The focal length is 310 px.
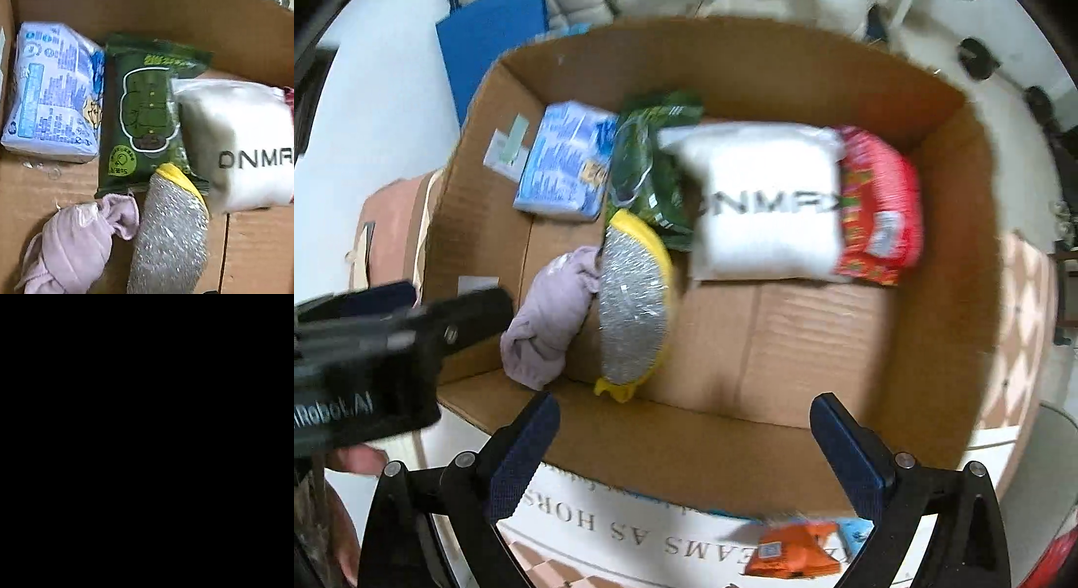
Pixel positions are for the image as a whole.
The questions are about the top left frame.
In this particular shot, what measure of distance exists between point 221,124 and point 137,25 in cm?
10.8

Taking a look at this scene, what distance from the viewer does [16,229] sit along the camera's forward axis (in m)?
0.201

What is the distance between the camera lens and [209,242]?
25.4 cm

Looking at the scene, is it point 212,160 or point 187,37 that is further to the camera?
point 187,37

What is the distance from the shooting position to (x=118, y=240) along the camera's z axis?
227 mm

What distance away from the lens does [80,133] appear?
202 mm

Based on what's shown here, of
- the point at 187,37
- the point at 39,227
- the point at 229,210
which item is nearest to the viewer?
the point at 39,227

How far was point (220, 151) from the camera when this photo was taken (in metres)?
0.225

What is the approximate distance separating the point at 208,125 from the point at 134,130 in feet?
0.183

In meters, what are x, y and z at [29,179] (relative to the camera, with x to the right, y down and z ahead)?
(-0.085, 0.023, 0.210)

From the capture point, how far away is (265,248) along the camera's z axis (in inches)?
10.82

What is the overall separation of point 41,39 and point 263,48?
7.96 inches

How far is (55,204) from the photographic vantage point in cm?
21.4

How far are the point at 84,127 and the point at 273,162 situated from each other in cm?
14.8

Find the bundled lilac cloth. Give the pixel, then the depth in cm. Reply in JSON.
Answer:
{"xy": [66, 264], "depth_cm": 16.8}

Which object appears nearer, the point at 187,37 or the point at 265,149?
the point at 265,149

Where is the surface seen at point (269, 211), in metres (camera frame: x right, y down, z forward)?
(0.123, 0.057, 0.282)

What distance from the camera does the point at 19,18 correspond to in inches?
8.61

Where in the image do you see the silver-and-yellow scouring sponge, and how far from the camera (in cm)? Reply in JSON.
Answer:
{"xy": [166, 249], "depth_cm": 19.6}
